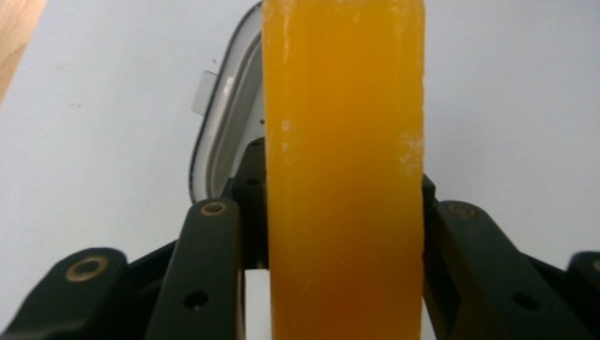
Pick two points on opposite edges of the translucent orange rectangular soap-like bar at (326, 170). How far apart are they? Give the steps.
Actual size ≈ 3.6 cm
Opposite edges: (268, 170), (420, 170)
Apparent size = 420 - 268 = 152 px
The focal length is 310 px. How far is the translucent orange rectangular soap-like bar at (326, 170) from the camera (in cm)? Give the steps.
Distance = focal length · actual size / apparent size = 310 · 3.6 / 152 = 7.3 cm
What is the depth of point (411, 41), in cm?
7.1
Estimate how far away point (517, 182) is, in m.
0.193
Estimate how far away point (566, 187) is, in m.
0.191
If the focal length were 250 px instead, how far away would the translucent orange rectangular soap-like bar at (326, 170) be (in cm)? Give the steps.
Distance = focal length · actual size / apparent size = 250 · 3.6 / 152 = 5.9 cm
